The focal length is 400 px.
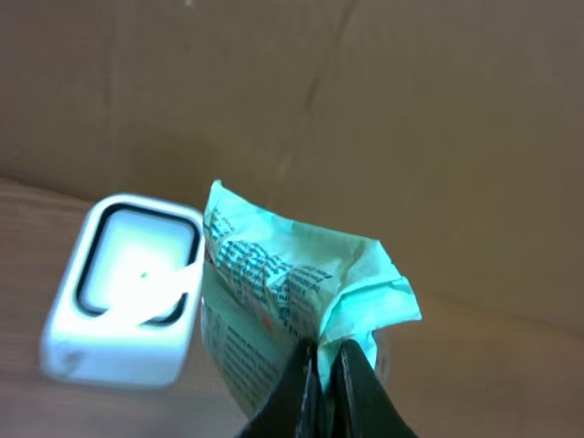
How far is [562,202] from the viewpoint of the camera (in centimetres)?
38.7

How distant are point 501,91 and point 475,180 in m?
0.098

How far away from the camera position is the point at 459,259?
0.472 m

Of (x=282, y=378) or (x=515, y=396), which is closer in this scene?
(x=282, y=378)

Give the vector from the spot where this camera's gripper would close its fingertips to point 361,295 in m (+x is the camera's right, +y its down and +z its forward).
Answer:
(0.009, -0.016, 0.000)

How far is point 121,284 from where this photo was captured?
0.960 ft

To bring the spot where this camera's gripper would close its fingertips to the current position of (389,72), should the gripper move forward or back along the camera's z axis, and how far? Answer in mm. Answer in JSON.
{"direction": "forward", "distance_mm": 209}

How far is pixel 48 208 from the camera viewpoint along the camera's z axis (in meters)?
0.387

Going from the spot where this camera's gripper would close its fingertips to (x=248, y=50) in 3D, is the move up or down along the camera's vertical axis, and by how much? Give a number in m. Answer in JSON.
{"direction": "up", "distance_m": 0.162}

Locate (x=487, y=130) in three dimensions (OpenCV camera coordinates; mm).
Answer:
(172, -78, 333)

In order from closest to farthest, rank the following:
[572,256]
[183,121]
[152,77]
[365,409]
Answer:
[365,409] → [152,77] → [183,121] → [572,256]

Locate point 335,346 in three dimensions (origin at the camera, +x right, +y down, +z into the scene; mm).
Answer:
(10, 28, 86)

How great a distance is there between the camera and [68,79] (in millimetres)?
332

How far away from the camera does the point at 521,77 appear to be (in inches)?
11.61

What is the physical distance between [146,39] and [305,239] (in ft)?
0.843

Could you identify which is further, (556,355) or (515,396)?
(556,355)

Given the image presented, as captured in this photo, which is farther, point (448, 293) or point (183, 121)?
point (448, 293)

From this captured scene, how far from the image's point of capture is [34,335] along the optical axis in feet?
1.043

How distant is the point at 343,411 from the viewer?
6.5 cm

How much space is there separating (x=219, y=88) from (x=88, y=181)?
184 millimetres

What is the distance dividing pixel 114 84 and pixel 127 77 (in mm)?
14

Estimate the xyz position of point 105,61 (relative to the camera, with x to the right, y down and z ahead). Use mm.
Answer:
(-144, -123, 318)

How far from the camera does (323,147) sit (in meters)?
0.363

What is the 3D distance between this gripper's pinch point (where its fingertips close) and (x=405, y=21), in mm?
262

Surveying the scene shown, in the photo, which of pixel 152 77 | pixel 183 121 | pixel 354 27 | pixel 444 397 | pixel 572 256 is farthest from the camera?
pixel 572 256

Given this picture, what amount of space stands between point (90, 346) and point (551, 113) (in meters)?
0.409

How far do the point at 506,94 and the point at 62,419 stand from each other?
0.414 m
